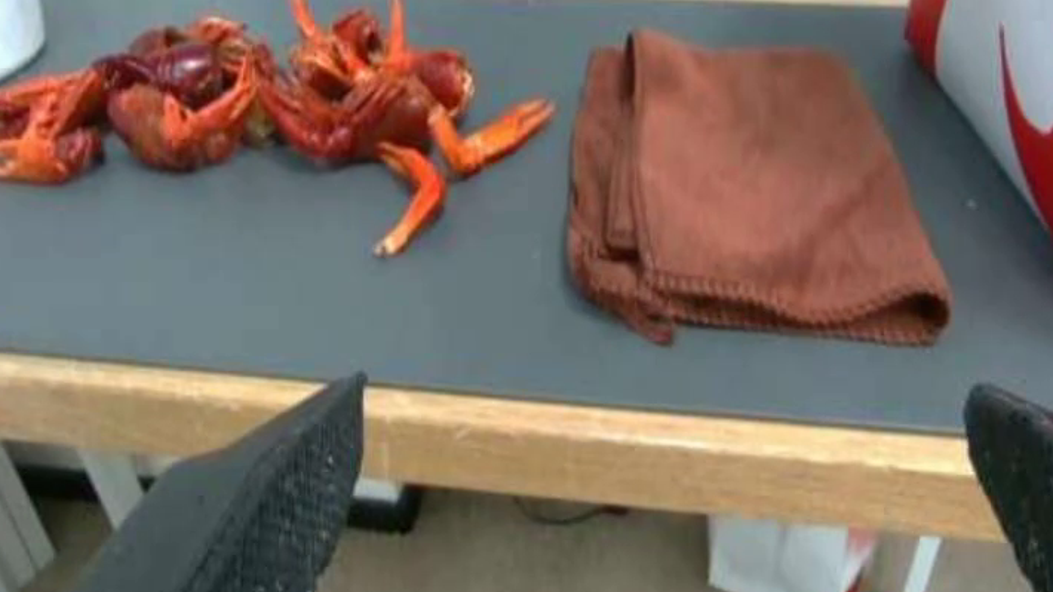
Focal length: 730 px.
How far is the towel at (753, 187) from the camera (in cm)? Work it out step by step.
True span ~ 14.6 cm
Edge pixels: (570, 186), (910, 188)
Apparent span = sqrt((910 - 570)**2 + (188 - 186)**2) = 340 px
Depth = focal length * true span / apparent span = 730 * 14.6 / 340 = 31.3 cm
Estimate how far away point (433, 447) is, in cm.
23.7
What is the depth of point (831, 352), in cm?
25.3
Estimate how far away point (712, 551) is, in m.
1.081
